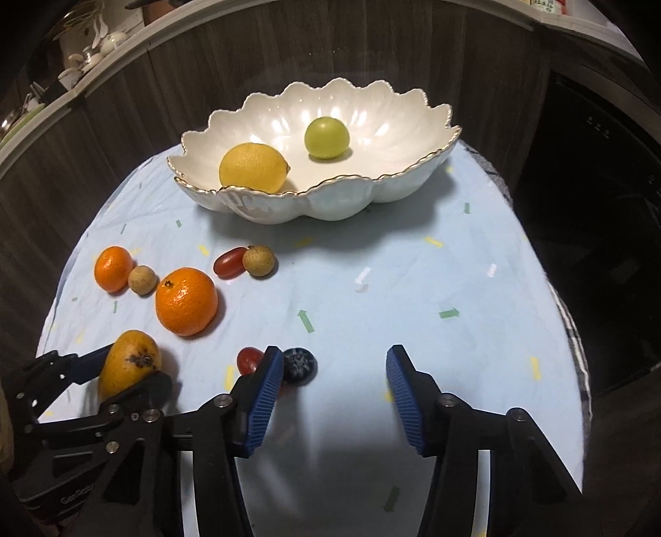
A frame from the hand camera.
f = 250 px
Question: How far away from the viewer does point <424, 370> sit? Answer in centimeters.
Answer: About 13.1 cm from the camera.

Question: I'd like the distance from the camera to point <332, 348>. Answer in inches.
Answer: Around 5.7 in.

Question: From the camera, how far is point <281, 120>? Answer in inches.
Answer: Estimated at 11.4 in.

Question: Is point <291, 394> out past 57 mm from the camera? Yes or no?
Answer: yes

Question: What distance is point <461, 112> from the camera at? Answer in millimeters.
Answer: Somewhere near 459 mm.

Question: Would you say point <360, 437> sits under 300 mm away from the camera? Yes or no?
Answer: yes

